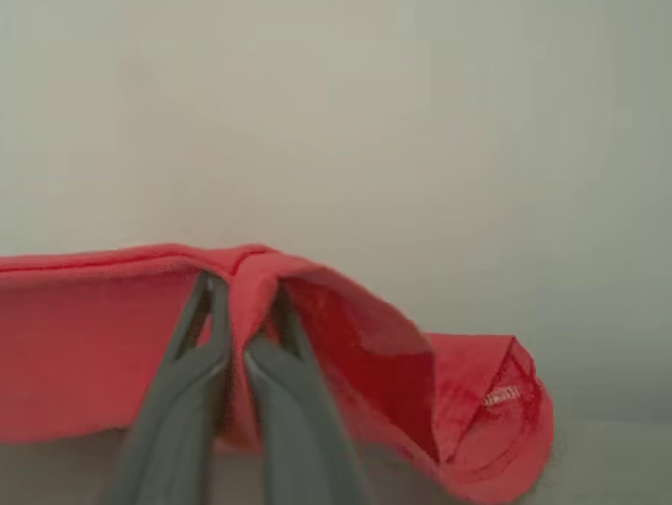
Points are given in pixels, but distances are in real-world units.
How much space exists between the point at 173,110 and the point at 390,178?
0.164 metres

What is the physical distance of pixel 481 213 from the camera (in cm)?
38.2

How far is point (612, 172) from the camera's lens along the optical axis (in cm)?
35.5

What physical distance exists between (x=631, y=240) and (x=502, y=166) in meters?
0.097

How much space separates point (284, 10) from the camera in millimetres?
332

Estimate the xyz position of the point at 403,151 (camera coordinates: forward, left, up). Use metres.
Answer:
(0.367, -0.044, 0.068)

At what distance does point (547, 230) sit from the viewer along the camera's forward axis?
1.251ft

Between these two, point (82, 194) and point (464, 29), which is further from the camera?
point (82, 194)

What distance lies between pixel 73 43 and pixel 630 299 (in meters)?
0.433

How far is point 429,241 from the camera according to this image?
0.400 m

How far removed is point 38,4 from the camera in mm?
359

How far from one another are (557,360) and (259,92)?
29.8cm

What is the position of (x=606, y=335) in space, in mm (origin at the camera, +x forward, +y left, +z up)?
(417, -191, -59)

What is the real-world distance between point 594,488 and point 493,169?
0.618ft

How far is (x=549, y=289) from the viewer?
40.5cm

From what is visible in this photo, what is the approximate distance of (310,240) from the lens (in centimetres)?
41.6

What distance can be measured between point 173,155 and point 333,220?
13.2 cm

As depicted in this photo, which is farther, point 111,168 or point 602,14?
point 111,168

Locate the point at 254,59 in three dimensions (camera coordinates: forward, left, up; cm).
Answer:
(34.8, 5.4, 12.9)

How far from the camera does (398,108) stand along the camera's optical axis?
353 millimetres
